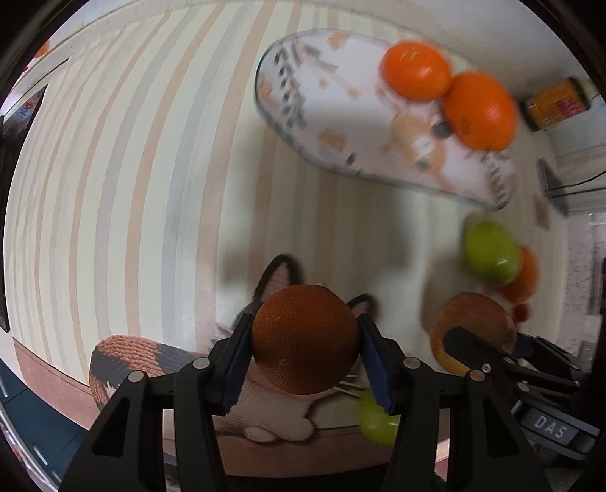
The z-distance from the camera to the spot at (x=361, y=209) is 6.5 in.
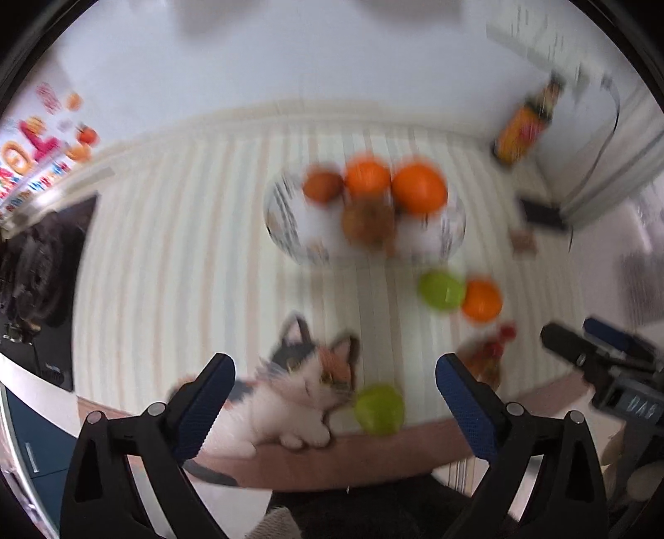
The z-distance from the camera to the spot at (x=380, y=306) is 12.2 in.
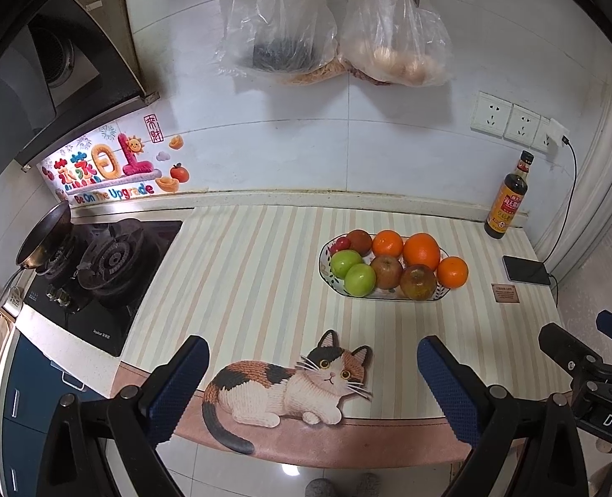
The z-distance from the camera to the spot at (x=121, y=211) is 28.6 in.
